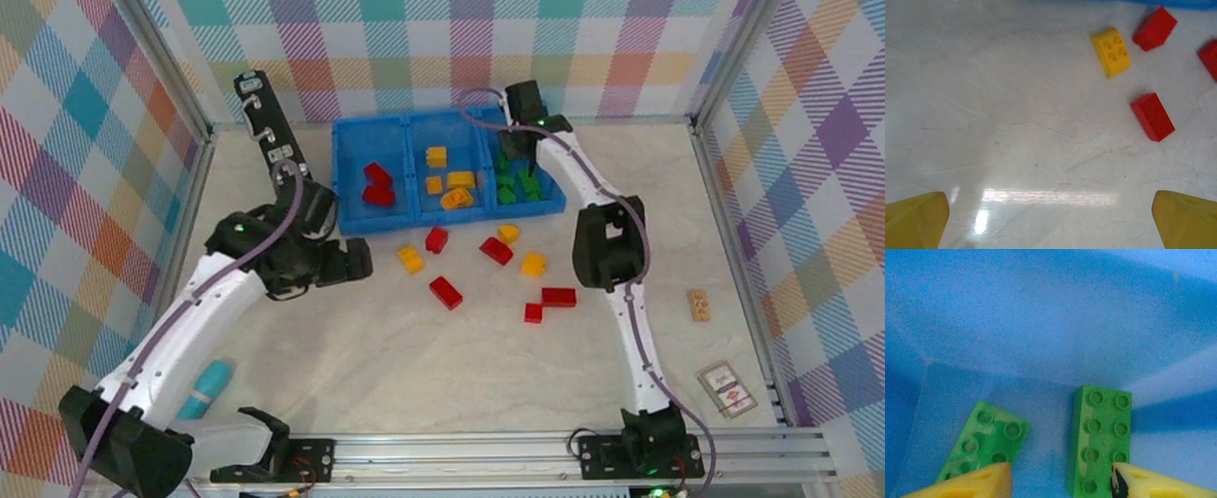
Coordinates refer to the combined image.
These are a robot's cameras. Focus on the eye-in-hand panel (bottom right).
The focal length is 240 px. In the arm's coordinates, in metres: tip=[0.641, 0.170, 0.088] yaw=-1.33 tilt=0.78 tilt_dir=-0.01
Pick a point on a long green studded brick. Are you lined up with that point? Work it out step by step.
Long green studded brick: pixel (1100, 442)
Spot straight below the gripper: (1039, 469)
Offset right in the image ≈ 0.031 m
Offset up in the image ≈ 0.014 m
Image right, in the arm's axes = (cos(yaw), sin(yaw)) = (cos(-1.33), sin(-1.33)) = (0.238, -0.971)
Image up, in the arm's axes = (-sin(yaw), cos(yaw)) = (0.971, 0.238)
Move = offset right × image right + offset up × image up = 0.031 × (0.238, -0.971) + 0.014 × (0.971, 0.238) = (0.021, -0.027) m
Goal = tip + move = (0.641, 0.170) + (0.021, -0.027) = (0.662, 0.143) m
Distance to move = √(0.021² + (-0.027)²) = 0.034 m
Lined up (within 0.02 m)? 0.034 ≥ 0.02, so no
